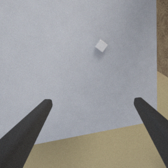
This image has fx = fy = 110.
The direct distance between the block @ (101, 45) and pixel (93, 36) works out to 3.4 centimetres.
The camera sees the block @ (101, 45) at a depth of 27.5 centimetres.
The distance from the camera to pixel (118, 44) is 29.2 centimetres.
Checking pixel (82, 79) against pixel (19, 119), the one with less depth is pixel (82, 79).
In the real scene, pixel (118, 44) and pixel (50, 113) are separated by 30.4 centimetres, point to point.
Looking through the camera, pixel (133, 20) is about 26.6 centimetres away.
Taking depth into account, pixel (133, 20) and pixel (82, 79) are 20.2 centimetres apart.
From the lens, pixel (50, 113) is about 40.0 centimetres away.
